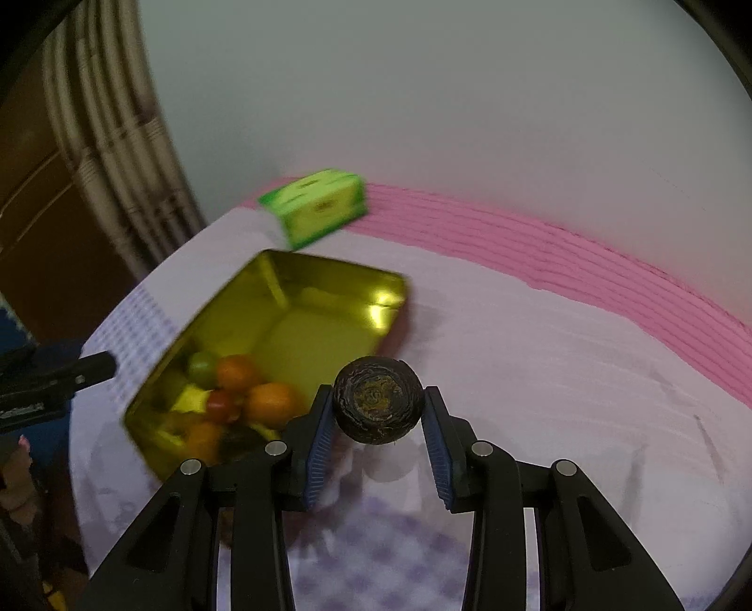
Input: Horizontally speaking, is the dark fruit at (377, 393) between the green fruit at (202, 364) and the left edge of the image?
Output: No
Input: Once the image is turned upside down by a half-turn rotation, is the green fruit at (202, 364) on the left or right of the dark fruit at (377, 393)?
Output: Right
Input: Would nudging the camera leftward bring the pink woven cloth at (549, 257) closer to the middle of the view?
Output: No
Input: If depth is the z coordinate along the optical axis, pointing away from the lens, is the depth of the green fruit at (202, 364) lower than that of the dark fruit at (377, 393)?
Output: No
